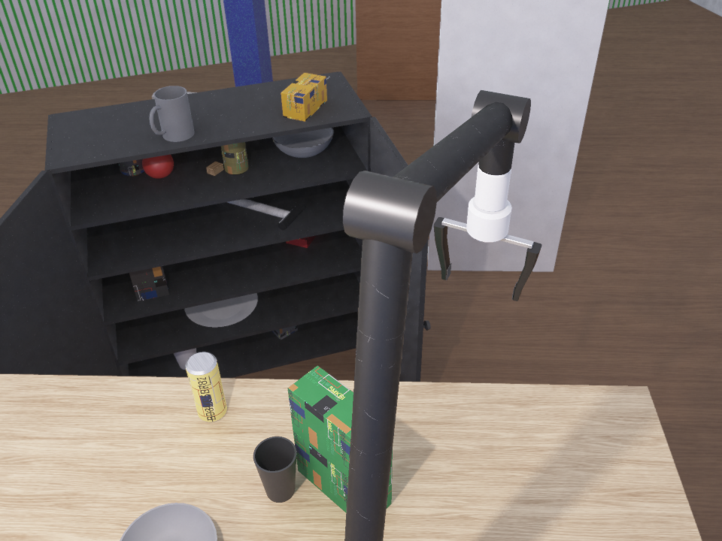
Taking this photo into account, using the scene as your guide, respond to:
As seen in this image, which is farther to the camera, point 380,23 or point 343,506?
point 380,23

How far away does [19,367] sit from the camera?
1.59 meters

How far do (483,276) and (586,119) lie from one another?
1398 mm

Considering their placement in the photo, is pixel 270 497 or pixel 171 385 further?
pixel 171 385

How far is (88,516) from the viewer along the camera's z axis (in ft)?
3.70

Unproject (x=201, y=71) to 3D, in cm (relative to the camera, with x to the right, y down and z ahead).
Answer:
(-93.0, -115.8, 409.3)

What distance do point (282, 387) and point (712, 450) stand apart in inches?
54.80

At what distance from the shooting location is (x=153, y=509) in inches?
43.04

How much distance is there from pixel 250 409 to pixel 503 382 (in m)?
1.16

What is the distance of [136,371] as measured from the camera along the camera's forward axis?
228.8 cm

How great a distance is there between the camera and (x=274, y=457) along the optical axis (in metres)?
1.15

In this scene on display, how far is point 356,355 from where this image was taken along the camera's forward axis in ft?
2.02

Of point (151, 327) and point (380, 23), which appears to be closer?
point (151, 327)

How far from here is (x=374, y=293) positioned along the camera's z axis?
1.853 feet

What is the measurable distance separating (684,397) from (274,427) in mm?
1484

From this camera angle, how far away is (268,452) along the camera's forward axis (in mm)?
1133

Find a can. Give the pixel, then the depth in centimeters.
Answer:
(206, 386), 120.4 centimeters

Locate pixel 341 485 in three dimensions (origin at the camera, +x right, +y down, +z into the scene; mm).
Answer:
(-31, 331, 1083)
